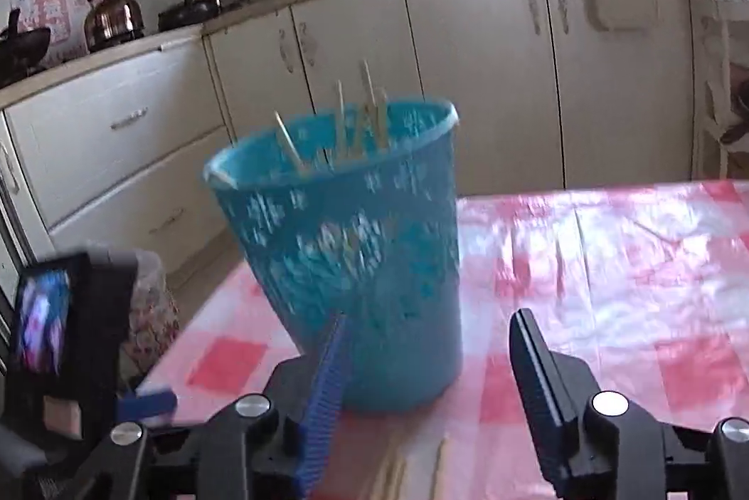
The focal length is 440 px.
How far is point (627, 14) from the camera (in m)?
0.836
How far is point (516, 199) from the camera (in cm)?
45.8
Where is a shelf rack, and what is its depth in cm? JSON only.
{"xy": [722, 6], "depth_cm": 64.0}
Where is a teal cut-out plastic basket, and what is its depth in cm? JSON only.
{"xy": [362, 237], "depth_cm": 18.2}
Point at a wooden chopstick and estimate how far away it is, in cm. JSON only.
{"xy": [441, 456], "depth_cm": 21.1}
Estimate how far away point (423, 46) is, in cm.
112.0
